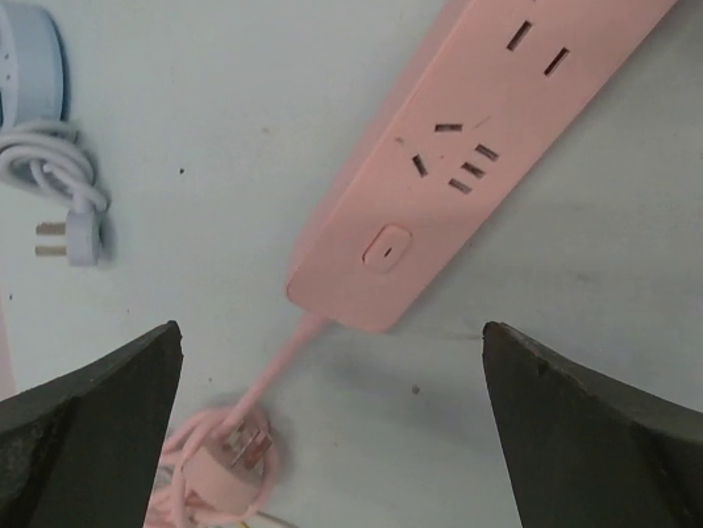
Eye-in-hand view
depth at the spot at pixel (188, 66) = 26 cm
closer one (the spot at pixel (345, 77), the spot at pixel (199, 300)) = The spot at pixel (345, 77)
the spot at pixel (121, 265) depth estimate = 33 cm
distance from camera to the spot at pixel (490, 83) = 14 cm
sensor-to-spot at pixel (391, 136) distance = 15 cm
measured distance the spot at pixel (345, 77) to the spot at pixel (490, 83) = 8 cm
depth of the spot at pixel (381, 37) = 20 cm
